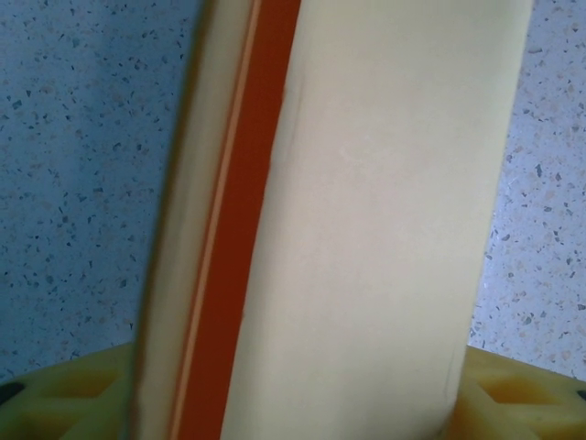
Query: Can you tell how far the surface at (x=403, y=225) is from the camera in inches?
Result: 2 inches.
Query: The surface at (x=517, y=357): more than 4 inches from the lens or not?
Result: Yes.
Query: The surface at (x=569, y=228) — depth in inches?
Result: 6 inches.
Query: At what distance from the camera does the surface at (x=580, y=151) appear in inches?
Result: 6 inches.
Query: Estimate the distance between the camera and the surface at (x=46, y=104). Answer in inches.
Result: 7 inches.
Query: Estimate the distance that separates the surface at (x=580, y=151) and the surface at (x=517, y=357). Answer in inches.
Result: 4 inches.
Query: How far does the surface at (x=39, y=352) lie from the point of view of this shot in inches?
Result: 7 inches.
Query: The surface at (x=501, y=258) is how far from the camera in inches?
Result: 6 inches.
